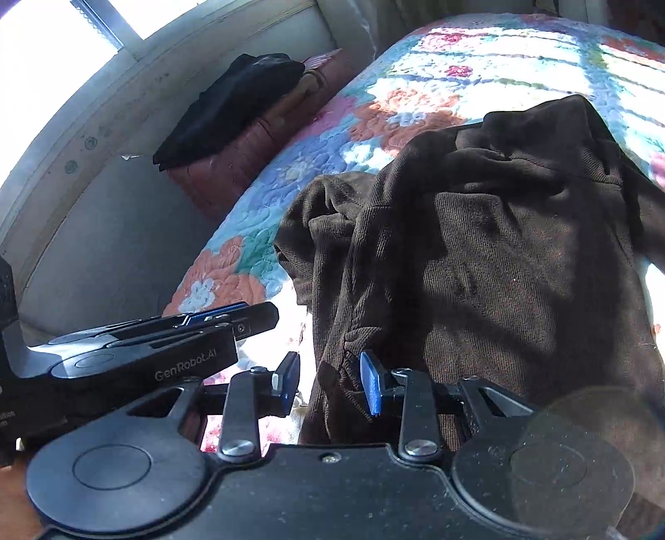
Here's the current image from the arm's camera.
Q: I need to know which is nearer the camera, the spot at <495, 380> or the spot at <282, 60>.
a. the spot at <282, 60>
b. the spot at <495, 380>
A: b.
Q: I need to know which is nearer the camera, the spot at <351, 173> or the spot at <105, 101>.
a. the spot at <105, 101>
b. the spot at <351, 173>
A: b.
Q: I need to know which is nearer the camera, the spot at <356, 324> or the spot at <484, 81>.
a. the spot at <356, 324>
b. the spot at <484, 81>
A: a.
Q: Estimate the camera's range to the spot at <262, 232>.
a. 37 cm
b. 64 cm
c. 109 cm
d. 22 cm
A: a.
Q: Estimate the true distance between the spot at <105, 101> and the spot at <351, 173>.
a. 63 cm
b. 88 cm
A: a.
